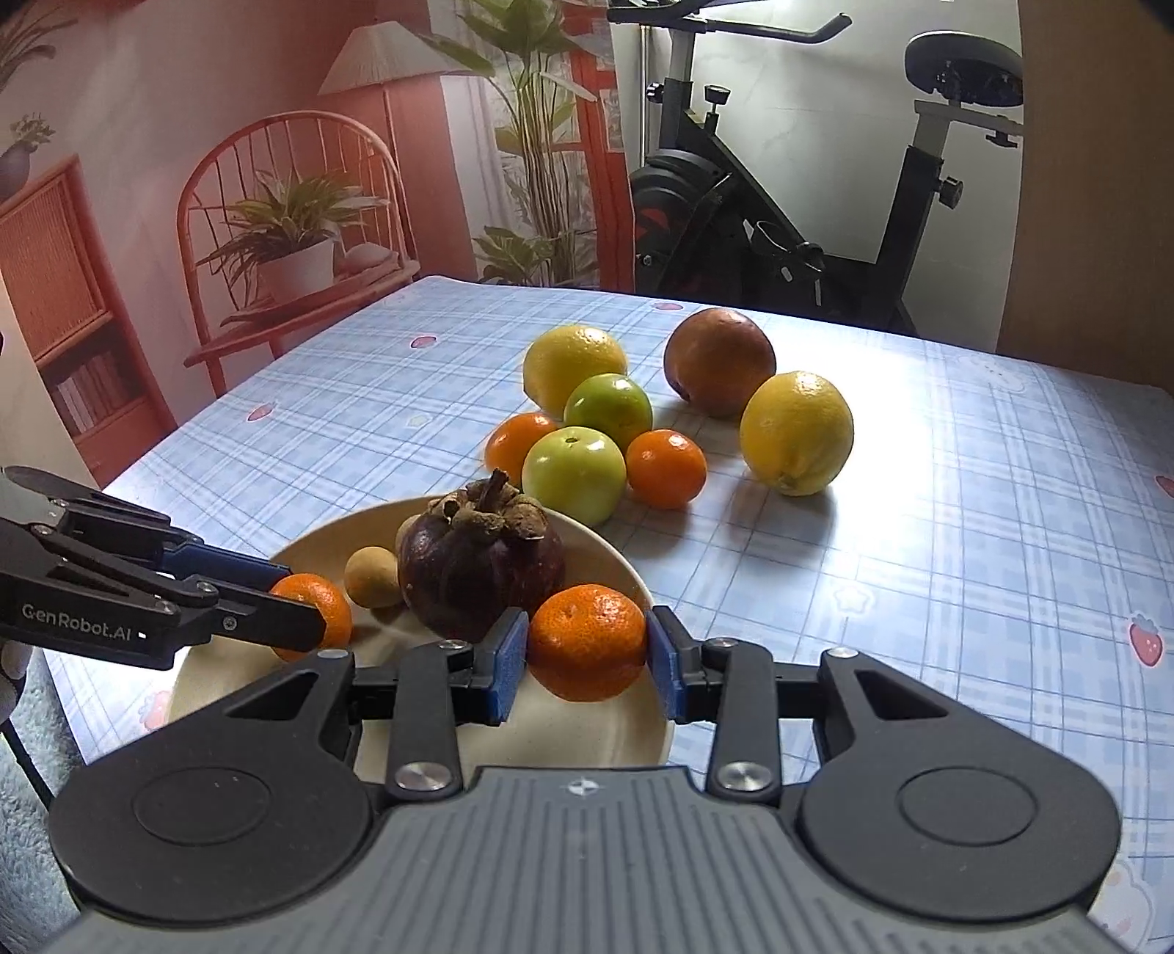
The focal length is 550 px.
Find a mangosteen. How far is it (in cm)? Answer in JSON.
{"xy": [481, 562], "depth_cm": 17.8}
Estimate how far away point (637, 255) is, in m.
1.305
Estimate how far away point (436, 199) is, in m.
0.929
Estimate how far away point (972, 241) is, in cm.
85.3
